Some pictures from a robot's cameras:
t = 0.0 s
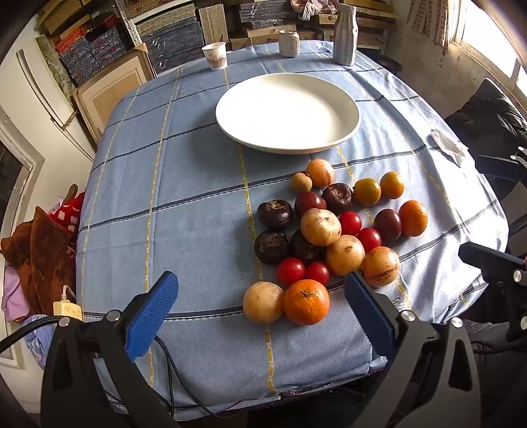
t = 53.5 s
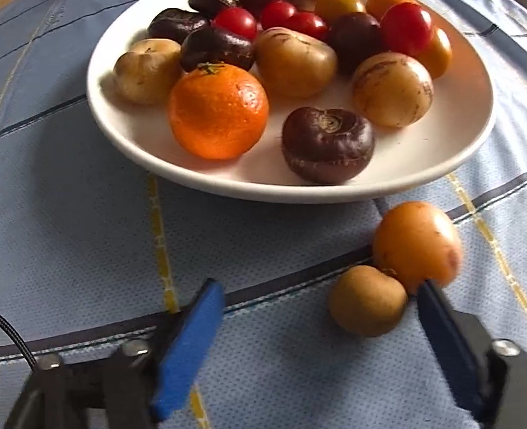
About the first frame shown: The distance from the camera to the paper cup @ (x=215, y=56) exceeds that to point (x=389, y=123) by 4.7 inches.
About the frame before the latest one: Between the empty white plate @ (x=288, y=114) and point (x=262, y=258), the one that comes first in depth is point (x=262, y=258).
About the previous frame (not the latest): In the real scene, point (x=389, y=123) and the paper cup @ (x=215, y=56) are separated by 19.5 inches, point to point.
